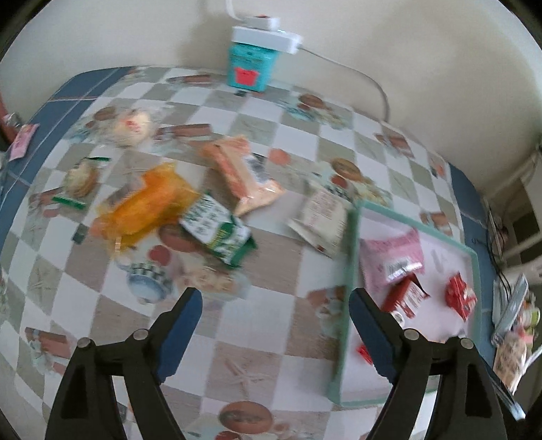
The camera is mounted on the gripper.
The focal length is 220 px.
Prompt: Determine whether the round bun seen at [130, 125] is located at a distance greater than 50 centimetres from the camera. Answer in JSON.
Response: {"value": false}

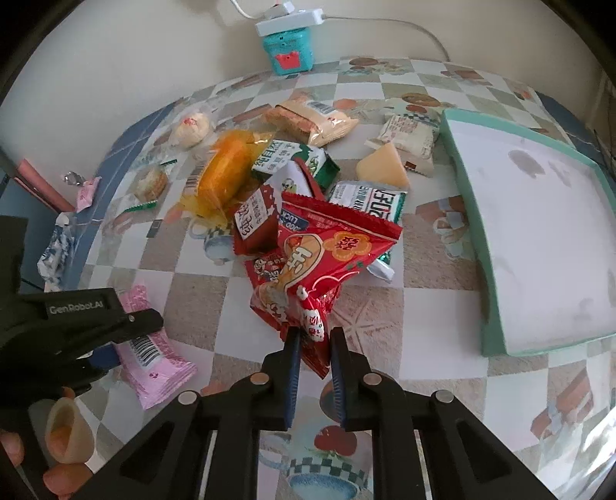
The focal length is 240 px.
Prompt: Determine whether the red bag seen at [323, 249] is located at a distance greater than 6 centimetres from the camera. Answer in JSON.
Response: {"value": true}

